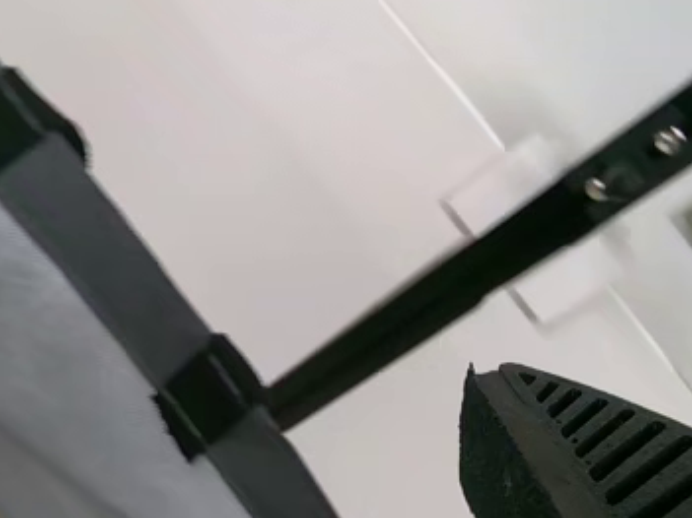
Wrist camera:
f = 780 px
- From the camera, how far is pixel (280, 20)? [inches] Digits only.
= 21.4
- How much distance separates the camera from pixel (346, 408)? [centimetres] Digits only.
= 61.7
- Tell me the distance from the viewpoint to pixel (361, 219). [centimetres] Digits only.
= 56.1
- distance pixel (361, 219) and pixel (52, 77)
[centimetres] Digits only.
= 30.0
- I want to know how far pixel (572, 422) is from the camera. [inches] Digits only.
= 4.0
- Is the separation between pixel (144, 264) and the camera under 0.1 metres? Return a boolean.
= false
